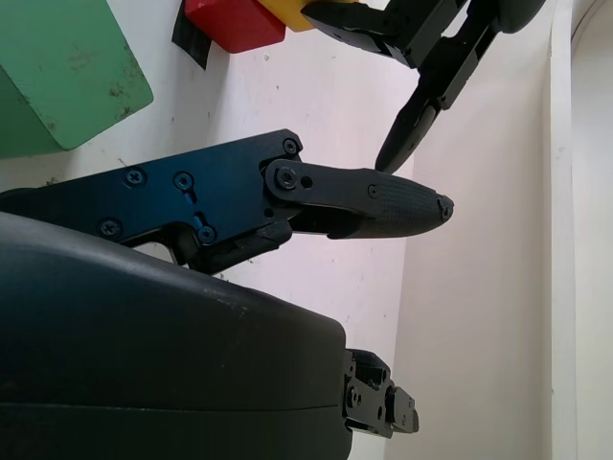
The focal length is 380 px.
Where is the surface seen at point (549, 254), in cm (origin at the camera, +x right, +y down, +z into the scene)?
(43.5, 4.4, 69.4)

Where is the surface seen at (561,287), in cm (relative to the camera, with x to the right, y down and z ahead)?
(42.4, 9.8, 64.0)

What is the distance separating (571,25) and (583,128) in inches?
8.91

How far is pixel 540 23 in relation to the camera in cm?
92.0

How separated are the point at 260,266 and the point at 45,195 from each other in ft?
0.794

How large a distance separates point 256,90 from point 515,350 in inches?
31.01

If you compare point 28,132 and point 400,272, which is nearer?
point 28,132

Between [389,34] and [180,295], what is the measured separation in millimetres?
181

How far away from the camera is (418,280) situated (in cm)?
91.9

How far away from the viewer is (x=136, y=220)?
75mm

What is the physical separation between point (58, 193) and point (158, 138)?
6.20 inches

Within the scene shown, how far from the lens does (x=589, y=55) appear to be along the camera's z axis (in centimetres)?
89.2

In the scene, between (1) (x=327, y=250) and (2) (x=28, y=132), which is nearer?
(2) (x=28, y=132)

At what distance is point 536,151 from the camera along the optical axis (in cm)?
87.2

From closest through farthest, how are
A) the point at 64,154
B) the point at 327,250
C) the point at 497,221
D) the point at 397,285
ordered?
the point at 64,154
the point at 327,250
the point at 397,285
the point at 497,221

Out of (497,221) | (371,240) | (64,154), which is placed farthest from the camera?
(497,221)

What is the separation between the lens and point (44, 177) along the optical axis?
163mm

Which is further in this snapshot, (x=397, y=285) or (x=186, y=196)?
(x=397, y=285)

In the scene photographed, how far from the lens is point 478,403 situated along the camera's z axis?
811 millimetres

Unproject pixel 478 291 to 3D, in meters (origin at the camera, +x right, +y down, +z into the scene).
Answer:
(0.374, 0.140, 0.857)

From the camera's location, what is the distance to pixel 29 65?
4.49 inches

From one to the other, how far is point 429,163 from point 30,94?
0.956 meters

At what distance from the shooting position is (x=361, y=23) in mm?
198
